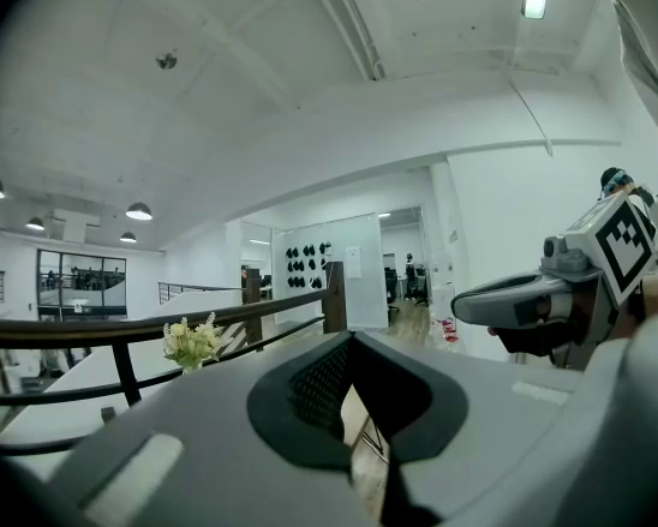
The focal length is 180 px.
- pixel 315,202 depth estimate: 416.9 cm.
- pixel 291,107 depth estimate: 204.4 cm.
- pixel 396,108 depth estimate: 138.7 cm.
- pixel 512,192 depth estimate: 97.6 cm.
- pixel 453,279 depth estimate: 209.4 cm.
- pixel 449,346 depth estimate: 132.0 cm.
